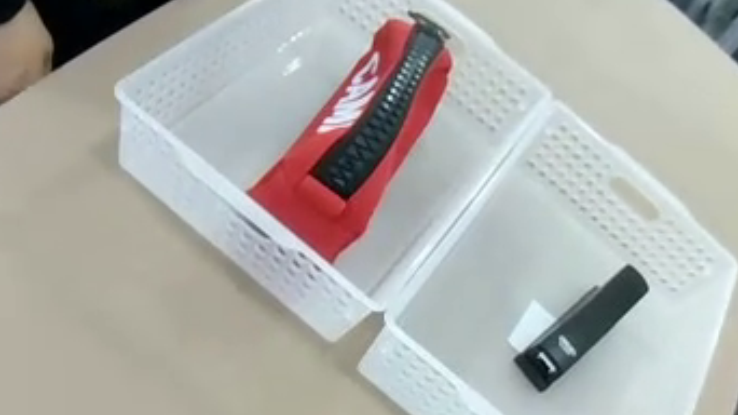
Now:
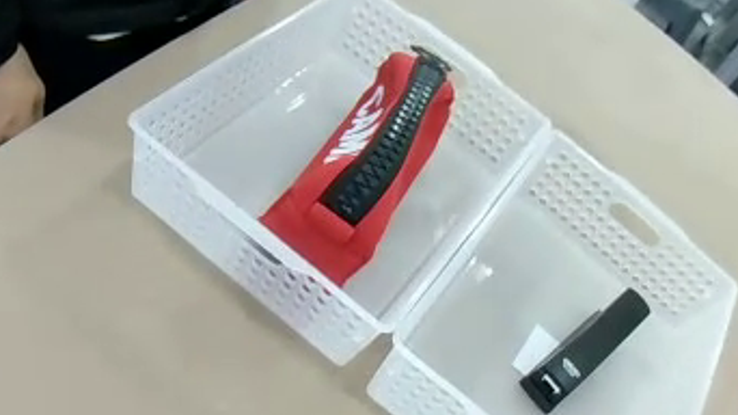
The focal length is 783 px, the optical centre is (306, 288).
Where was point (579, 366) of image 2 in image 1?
[575, 344]
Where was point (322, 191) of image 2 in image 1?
[314, 163]
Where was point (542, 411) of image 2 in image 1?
[537, 389]
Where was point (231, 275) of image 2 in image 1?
[221, 248]
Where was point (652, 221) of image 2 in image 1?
[653, 196]
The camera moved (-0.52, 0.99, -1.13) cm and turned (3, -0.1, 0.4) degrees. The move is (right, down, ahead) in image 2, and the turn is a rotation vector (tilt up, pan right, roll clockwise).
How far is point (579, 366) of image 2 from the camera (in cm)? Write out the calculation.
Same point in image 1: (575, 344)
Lens distortion: too large to triangulate
Depth by eye ≈ 53.7 cm
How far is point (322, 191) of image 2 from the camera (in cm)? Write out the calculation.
Same point in image 1: (314, 163)
Lens distortion: small
Without the rotation = (314, 163) rotated by (-3, 0.1, -0.4) degrees = (315, 205)
Disparity in y = 205 - 191 = 14 px
Pixels from centre = 205 - 288 = -83 px
Depth = (focal length * move down - pixels from centre * move ahead) / disparity = (783 * 0.99 - (-83) * (-1.13)) / 14 = (775.17 - 93.79) / 14 = 681.38 / 14 = 48.7 cm
